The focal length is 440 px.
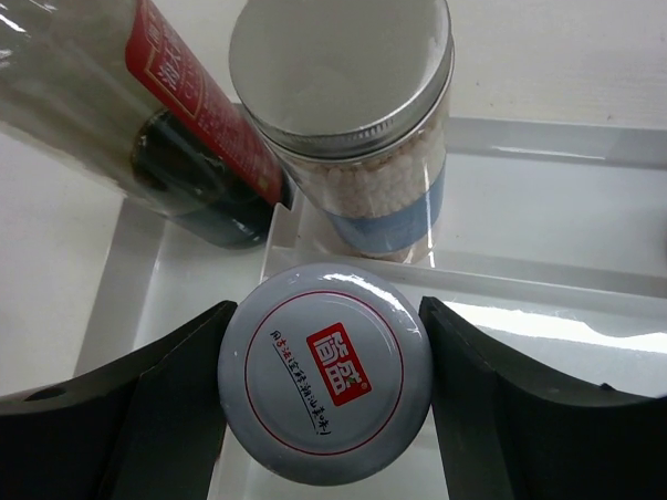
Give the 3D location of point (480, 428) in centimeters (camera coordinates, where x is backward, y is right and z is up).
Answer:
(-8.5, 2.9, -3.5)

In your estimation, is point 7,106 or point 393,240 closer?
point 7,106

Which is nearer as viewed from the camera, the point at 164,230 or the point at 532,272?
the point at 532,272

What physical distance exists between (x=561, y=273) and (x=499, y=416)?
0.17 metres

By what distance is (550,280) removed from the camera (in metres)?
0.22

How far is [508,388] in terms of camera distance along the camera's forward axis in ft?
0.24

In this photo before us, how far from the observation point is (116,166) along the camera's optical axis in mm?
162

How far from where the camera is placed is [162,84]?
0.14 m

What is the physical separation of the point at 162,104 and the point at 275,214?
9.2 cm

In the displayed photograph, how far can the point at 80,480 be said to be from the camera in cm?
6.2

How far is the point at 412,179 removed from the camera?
13.6cm

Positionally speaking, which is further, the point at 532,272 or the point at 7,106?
the point at 532,272

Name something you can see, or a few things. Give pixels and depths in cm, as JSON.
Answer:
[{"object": "silver-lidded spice jar", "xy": [352, 105], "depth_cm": 10.6}, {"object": "white-lidded jar", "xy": [326, 387], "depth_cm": 11.0}]

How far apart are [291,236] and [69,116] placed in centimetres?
12.9

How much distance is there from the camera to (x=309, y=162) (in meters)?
0.12

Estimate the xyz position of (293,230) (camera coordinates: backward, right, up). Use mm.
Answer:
(-247, -22, 11)

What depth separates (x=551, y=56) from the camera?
258 mm

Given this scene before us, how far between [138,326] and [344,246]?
0.450ft
